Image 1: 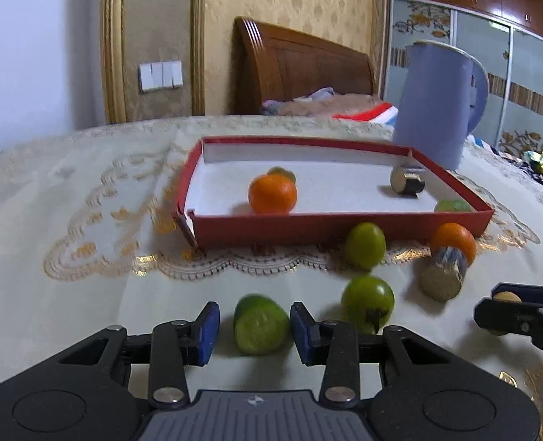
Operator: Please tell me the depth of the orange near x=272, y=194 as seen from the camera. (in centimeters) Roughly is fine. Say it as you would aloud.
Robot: Twenty-five centimetres
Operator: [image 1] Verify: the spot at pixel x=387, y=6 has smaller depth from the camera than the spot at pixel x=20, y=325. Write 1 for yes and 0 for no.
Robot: 0
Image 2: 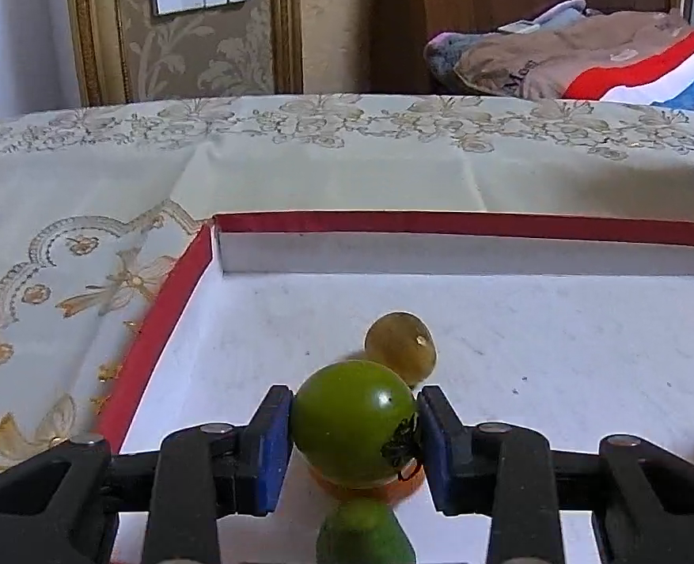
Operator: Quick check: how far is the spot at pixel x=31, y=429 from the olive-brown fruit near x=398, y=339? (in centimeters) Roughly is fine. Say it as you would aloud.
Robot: Sixteen centimetres
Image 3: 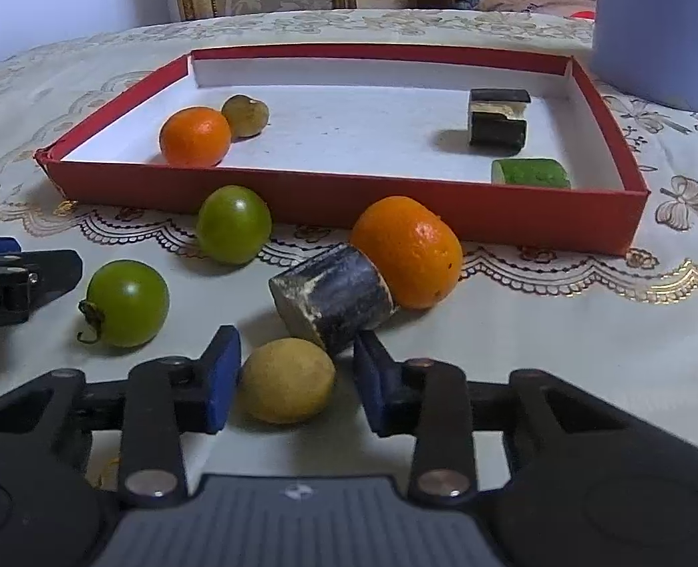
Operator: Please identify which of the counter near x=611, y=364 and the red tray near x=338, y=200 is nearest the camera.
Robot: The counter
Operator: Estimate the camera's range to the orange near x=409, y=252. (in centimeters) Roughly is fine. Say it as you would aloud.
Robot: Seventeen centimetres
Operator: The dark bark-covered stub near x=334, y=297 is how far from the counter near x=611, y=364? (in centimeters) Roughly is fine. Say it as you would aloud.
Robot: Eleven centimetres
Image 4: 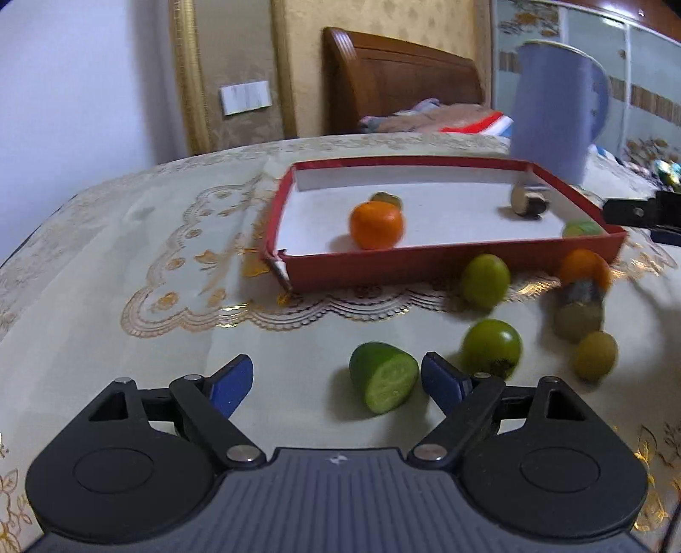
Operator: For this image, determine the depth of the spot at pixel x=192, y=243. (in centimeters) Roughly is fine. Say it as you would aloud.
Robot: Twenty-eight centimetres
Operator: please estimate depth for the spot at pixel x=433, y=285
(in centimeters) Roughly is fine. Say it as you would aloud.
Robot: Twenty-one centimetres
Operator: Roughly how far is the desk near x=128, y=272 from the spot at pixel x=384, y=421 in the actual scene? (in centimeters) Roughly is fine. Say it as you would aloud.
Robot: Twenty-five centimetres
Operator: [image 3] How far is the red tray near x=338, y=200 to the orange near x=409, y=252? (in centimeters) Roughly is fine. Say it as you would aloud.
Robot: Six centimetres
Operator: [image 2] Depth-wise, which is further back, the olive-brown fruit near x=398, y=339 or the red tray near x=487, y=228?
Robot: The red tray
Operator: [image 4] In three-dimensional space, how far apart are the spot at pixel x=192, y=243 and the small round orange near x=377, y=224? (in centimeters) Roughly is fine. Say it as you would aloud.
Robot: Eighteen centimetres
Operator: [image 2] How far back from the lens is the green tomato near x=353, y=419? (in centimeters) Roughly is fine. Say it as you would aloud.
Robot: Fourteen centimetres
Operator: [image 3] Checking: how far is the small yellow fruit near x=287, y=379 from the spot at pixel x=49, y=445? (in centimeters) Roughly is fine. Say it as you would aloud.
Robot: Nine centimetres
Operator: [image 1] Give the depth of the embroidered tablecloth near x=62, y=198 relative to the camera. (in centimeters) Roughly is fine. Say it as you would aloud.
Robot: Twenty-eight centimetres
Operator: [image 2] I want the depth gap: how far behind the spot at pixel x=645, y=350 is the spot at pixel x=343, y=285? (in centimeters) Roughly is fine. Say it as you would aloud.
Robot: Four centimetres
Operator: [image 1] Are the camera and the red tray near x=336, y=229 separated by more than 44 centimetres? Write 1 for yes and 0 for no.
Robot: 0
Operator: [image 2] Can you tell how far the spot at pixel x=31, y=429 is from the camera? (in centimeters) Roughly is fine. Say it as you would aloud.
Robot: Twenty-two centimetres
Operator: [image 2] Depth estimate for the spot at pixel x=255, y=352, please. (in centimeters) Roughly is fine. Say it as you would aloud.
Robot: Twenty-six centimetres
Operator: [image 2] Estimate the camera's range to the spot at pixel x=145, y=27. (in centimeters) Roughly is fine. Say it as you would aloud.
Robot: Seventy-nine centimetres
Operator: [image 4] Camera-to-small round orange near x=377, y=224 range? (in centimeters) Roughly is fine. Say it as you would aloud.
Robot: Twenty-three centimetres
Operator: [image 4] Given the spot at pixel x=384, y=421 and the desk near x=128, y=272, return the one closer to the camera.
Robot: The spot at pixel x=384, y=421
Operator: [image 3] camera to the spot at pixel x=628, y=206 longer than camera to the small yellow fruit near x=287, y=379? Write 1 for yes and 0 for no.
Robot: 1
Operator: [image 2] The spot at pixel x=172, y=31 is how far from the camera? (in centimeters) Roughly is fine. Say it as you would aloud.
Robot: Eighty-three centimetres
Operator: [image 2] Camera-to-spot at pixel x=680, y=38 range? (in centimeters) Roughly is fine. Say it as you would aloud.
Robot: One hundred forty-five centimetres
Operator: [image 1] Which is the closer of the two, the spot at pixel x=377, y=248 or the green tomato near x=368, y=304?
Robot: The green tomato near x=368, y=304
